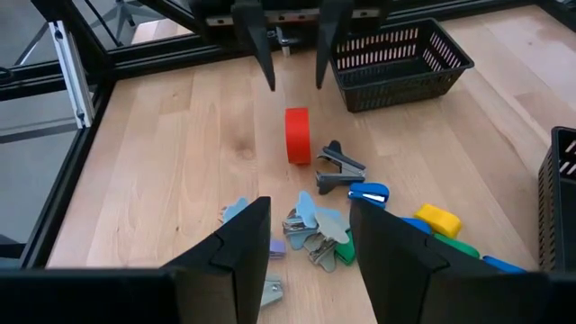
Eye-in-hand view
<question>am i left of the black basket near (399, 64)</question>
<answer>yes</answer>
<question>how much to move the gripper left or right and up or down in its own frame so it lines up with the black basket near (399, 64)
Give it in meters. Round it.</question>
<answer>right 0.15 m, up 0.04 m</answer>
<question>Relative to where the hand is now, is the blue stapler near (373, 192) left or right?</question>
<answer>right</answer>
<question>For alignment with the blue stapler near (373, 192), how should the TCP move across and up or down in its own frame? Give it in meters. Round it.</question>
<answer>right 0.07 m, down 0.07 m</answer>
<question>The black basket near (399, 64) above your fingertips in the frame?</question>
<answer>yes</answer>
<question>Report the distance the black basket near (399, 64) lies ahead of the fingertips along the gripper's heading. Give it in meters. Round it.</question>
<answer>around 0.35 m</answer>
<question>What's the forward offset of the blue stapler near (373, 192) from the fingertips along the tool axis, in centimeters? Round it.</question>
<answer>around 17 cm</answer>
